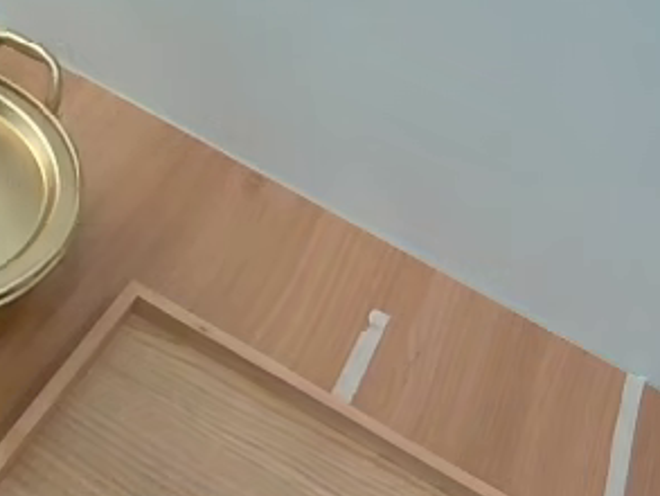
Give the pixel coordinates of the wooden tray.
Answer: (68,409)
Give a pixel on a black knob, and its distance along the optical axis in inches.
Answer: I can't answer that: there isn't a black knob in the photo.
